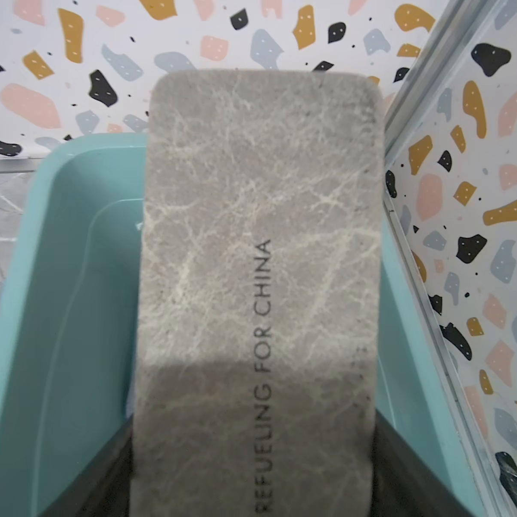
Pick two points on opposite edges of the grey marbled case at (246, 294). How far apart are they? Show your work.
True size ≈ 6.0 cm
Endpoints: (139, 291), (378, 299)
Size in the image = √((378 − 139)² + (299 − 291)²) = 239 px
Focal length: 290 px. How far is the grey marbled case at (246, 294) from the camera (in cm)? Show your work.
Distance = focal length × true size / size in the image = 290 × 6.0 / 239 = 7.3 cm
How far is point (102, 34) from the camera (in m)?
0.30
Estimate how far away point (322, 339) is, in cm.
7.1
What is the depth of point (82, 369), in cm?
19.8
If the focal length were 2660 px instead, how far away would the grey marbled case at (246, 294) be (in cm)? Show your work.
Distance = focal length × true size / size in the image = 2660 × 6.0 / 239 = 66.8 cm
